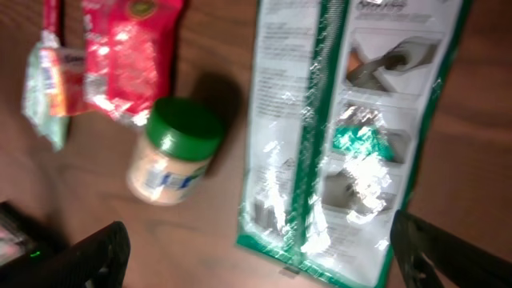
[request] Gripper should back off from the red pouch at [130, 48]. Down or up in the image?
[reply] down
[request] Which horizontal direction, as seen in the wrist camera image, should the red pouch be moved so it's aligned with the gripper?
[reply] right
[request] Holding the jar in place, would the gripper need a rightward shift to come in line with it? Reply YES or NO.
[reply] NO
